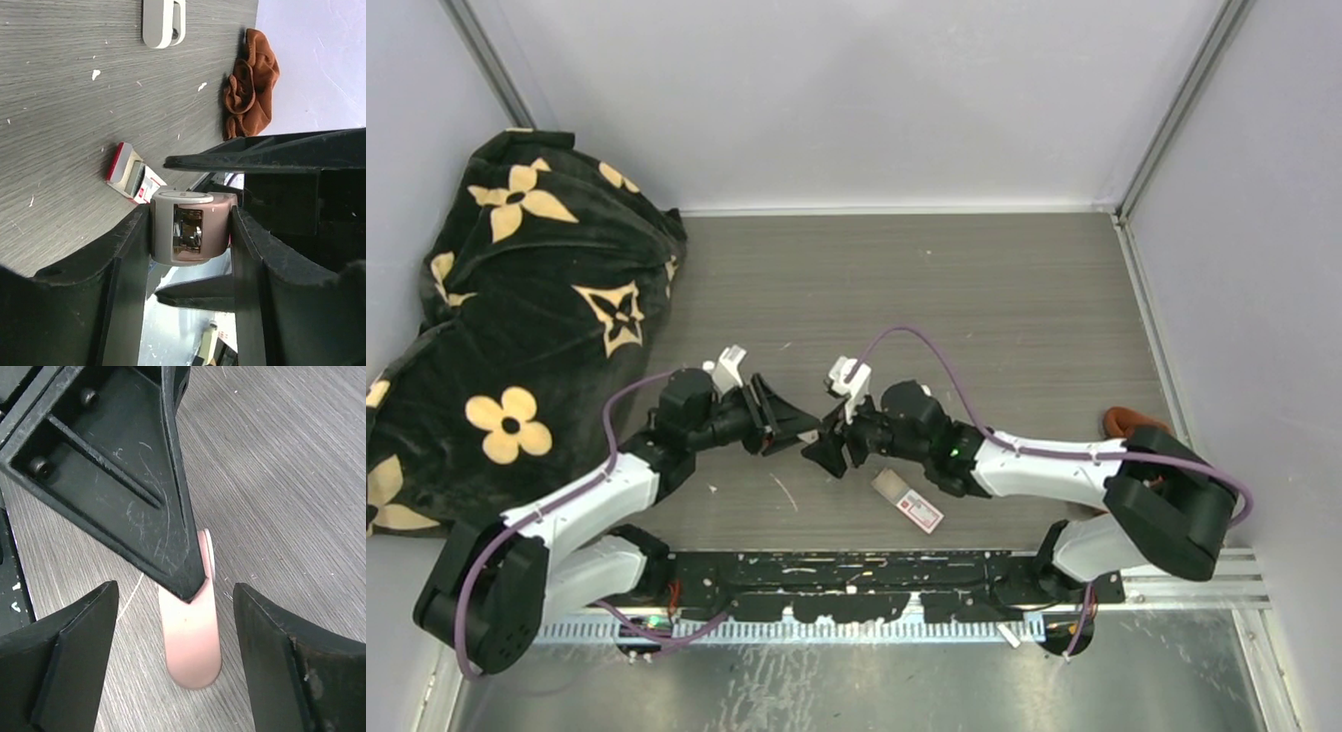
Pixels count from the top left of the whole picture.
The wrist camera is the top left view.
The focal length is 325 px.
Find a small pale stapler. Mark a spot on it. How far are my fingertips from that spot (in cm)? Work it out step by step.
Where the fingertips would meet: at (188, 210), depth ≈ 14.9 cm
Small pale stapler: at (189, 251), depth ≈ 12.6 cm
Forward = object depth − fingertip depth = 12.6 − 14.9 = -2.3 cm
Right of the fingertips ≈ 0.1 cm
Down from the fingertips ≈ 1.3 cm
Distance = √(forward² + right² + down²) = √((-2.3)² + 0.1² + 1.3²) = 2.6 cm
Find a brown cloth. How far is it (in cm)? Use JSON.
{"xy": [251, 82], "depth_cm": 57.1}
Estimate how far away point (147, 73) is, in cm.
31.7
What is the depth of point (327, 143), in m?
0.158
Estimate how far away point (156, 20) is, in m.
0.281
